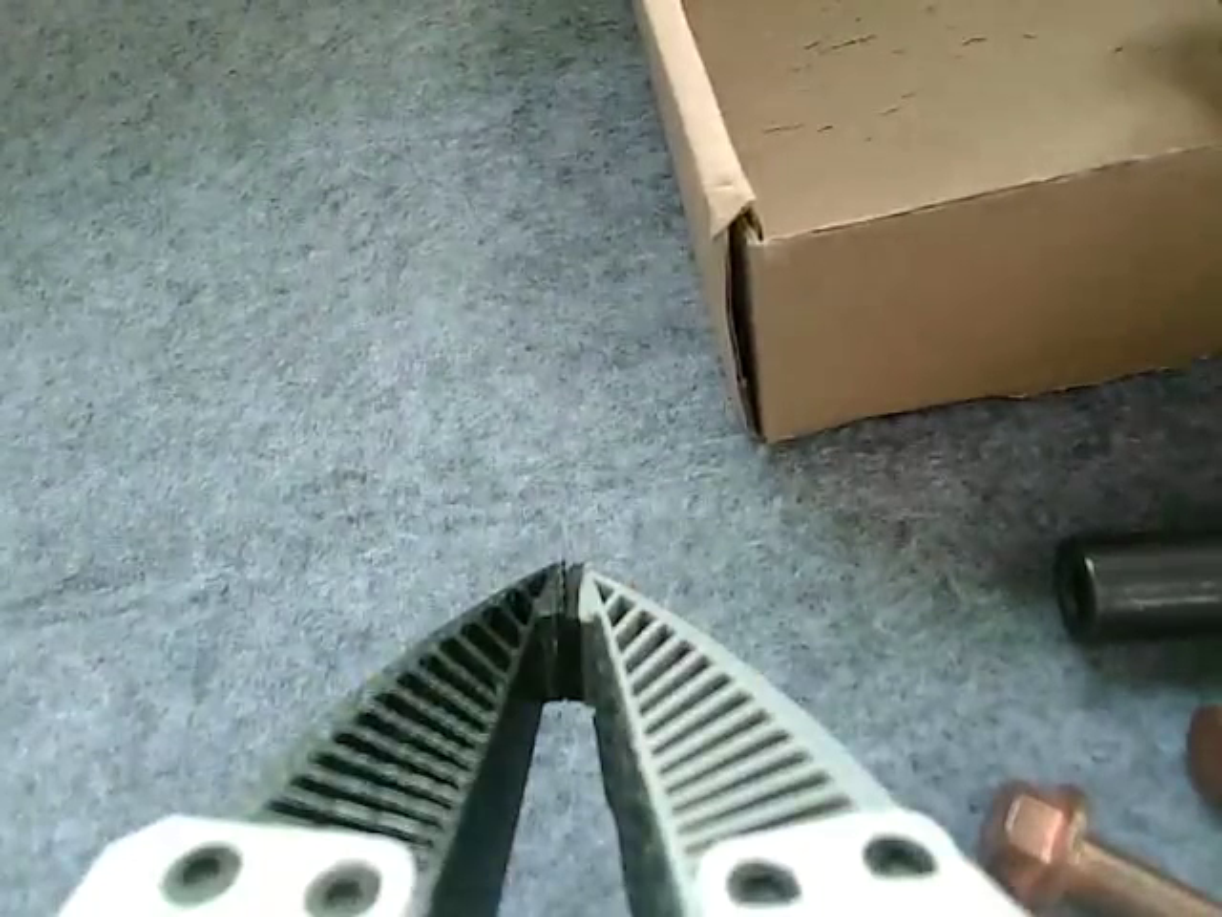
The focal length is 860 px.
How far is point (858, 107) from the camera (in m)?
0.196
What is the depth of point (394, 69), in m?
0.247
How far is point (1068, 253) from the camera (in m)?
0.125
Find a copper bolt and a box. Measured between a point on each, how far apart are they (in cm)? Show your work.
Copper bolt: pixel (1207, 721), depth ~ 12.3 cm
Box: pixel (951, 199), depth ~ 11.2 cm
Difference in the image plane ~ 8.2 cm
Depth difference = 12.3 - 11.2 = 1.1 cm
Distance = sqrt(difference in the image plane**2 + depth difference**2) = sqrt(8.2**2 + 1.1**2) = 8.3 cm
